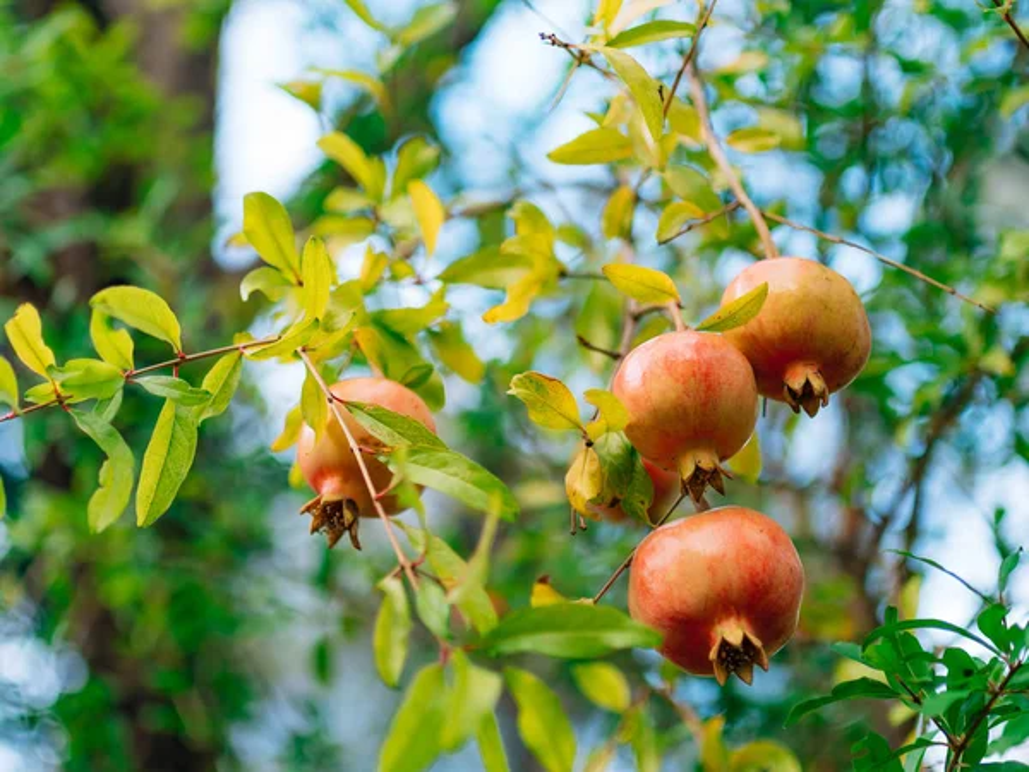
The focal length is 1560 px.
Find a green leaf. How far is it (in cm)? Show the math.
Pixel: (568, 632)
Endpoints: (482, 640), (659, 633)
Size in the image = sqrt((659 - 482)**2 + (640 - 633)**2) = 177 px
Real size ~ 7.1 cm
Distance from the camera = focal length * real size / size in the image = 1560 * 7.1 / 177 = 62.6 cm
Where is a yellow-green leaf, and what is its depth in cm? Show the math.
Pixel: (640, 88)
Endpoints: (614, 48), (662, 132)
Size in the image = sqrt((662 - 614)**2 + (132 - 48)**2) = 97 px
Real size ~ 4.6 cm
Distance from the camera = focal length * real size / size in the image = 1560 * 4.6 / 97 = 74.0 cm
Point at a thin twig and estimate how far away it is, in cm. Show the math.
Pixel: (361, 465)
Endpoints: (302, 349), (415, 587)
Size in the image = sqrt((415 - 302)**2 + (587 - 349)**2) = 263 px
Real size ~ 11.3 cm
Distance from the camera = focal length * real size / size in the image = 1560 * 11.3 / 263 = 67.0 cm
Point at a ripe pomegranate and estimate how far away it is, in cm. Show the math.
Pixel: (719, 591)
Endpoints: (633, 558), (796, 621)
Size in the image = sqrt((796 - 633)**2 + (621 - 558)**2) = 175 px
Real size ~ 8.1 cm
Distance from the camera = focal length * real size / size in the image = 1560 * 8.1 / 175 = 72.2 cm
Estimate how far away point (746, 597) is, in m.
0.718
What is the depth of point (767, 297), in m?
0.756
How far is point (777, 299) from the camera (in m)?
0.752
